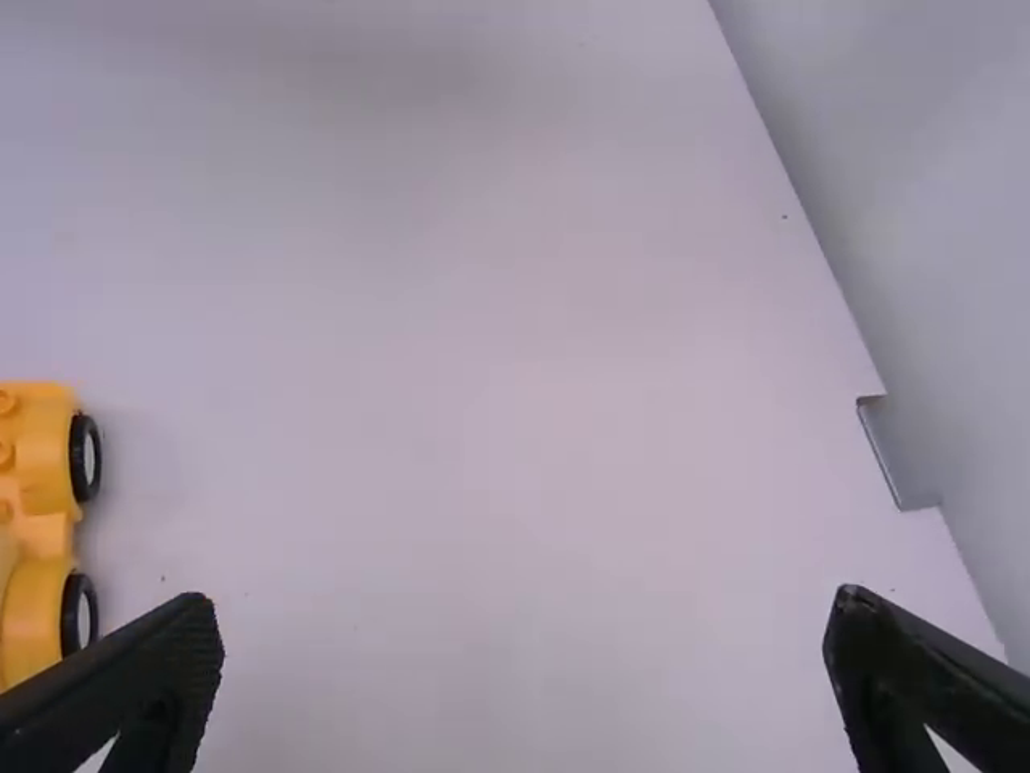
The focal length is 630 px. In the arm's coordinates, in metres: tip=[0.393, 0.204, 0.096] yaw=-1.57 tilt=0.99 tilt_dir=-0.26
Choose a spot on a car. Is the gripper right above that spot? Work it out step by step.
Car: at (52, 451)
Spot straight below the gripper: (372, 678)
Gap right in the picture: about -0.100 m
Gap up in the picture: about 0.055 m
Picture right, in the arm's axes = (cos(yaw), sin(yaw)) = (cos(-1.57), sin(-1.57)) = (0.001, -1.000)
Picture up, in the arm's axes = (-sin(yaw), cos(yaw)) = (1.000, 0.001)
Move = gap right * picture right + gap up * picture up = -0.100 * (0.001, -1.000) + 0.055 * (1.000, 0.001) = (0.055, 0.100) m
Target = tip + move = (0.393, 0.204) + (0.055, 0.100) = (0.448, 0.304) m
Length of the move = sqrt(0.055^2 + 0.100^2) = 0.114 m
Lined up (within 0.02 m)? 0.114 >= 0.02, so no
